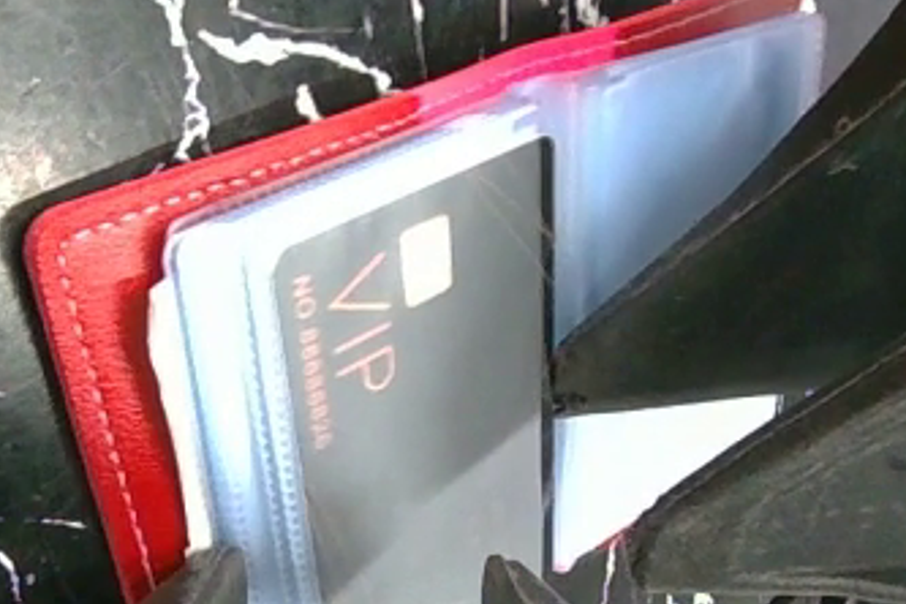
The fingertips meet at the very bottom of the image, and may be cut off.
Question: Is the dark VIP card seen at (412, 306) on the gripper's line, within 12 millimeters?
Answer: no

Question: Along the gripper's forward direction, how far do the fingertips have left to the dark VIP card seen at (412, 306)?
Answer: 2.8 centimeters.

